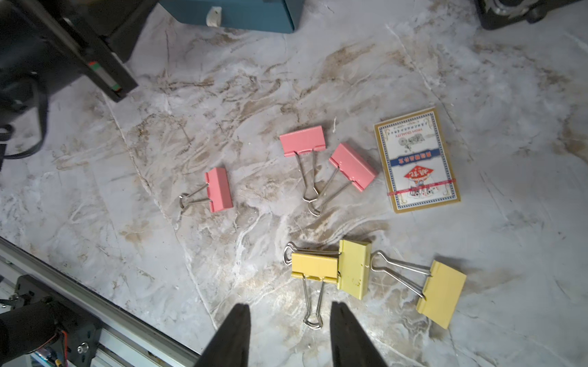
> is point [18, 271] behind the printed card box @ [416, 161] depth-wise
yes
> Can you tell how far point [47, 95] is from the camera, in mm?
185 mm
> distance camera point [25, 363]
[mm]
362 mm
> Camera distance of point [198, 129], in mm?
321 mm
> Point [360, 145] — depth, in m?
0.261 m
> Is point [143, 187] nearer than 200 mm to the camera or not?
no
